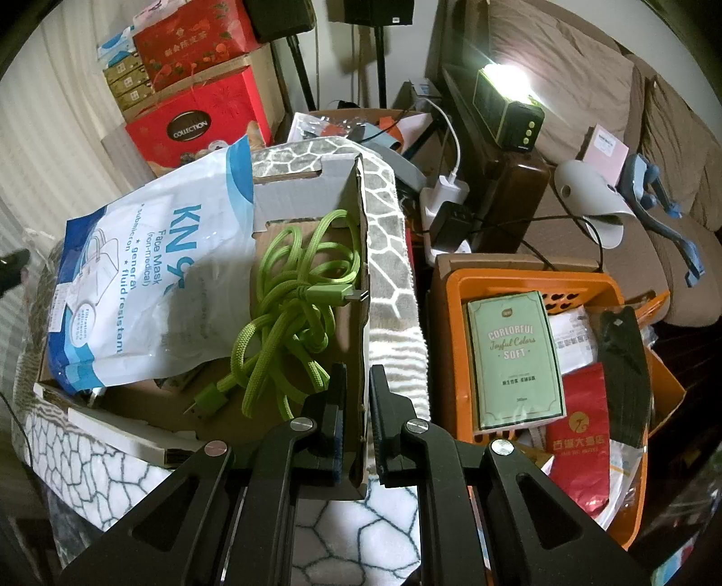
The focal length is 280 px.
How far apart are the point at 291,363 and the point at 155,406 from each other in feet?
0.37

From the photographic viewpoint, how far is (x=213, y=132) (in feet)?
1.62

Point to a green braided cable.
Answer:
[293,311]

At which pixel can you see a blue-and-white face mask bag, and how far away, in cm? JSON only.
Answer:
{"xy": [149, 269], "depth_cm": 13.5}

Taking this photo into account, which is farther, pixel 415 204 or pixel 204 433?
pixel 415 204

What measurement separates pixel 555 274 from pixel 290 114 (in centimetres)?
91.4

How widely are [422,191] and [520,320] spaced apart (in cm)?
34.4

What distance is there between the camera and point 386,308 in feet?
0.61

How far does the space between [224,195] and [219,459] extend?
6.05 inches

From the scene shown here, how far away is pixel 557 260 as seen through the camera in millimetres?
270

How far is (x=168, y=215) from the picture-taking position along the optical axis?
152mm

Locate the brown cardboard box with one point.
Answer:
(358, 289)

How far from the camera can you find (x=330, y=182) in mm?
181

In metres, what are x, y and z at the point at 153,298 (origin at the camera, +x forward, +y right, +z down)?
(0.128, -0.115, -0.001)

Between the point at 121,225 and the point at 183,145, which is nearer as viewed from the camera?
the point at 121,225

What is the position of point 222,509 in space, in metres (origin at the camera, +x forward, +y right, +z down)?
(0.051, -0.034, 0.054)

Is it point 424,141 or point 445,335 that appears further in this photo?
point 424,141

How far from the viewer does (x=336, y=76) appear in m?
0.76

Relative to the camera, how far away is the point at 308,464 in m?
0.07

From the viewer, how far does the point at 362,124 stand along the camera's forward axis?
0.55 m
